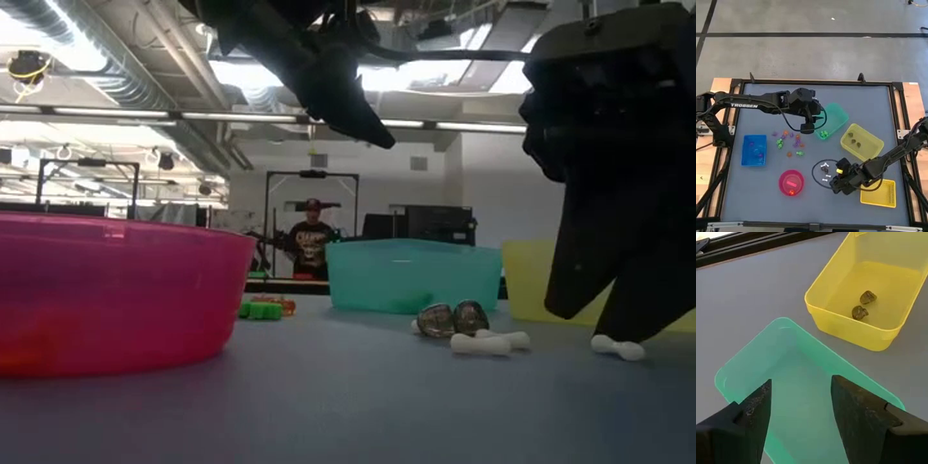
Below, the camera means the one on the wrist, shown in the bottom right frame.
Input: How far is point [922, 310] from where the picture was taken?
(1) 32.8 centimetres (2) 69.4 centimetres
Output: 1
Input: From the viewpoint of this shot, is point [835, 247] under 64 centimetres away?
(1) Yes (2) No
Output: 1
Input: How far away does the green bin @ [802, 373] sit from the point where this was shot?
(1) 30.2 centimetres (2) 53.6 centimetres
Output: 1
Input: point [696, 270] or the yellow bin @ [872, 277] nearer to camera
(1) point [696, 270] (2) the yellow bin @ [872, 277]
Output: 2
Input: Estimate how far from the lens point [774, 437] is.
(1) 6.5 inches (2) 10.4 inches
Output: 2
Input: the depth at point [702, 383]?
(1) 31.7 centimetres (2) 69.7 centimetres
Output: 1
